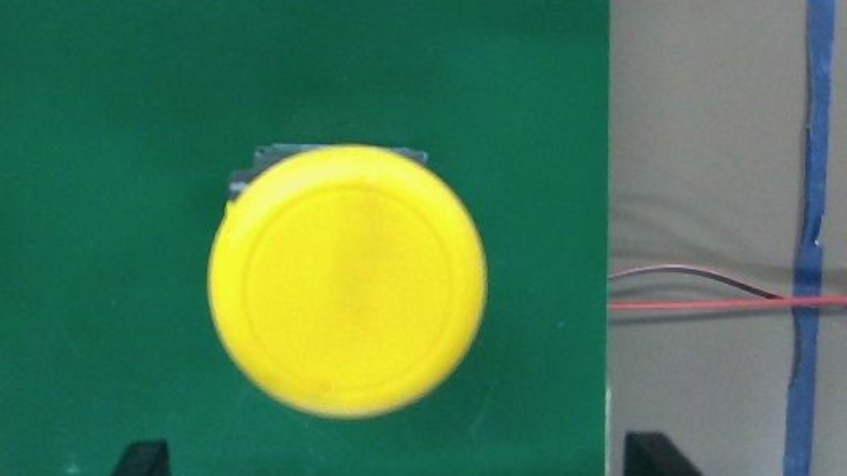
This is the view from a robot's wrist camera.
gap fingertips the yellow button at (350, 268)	52 millimeters
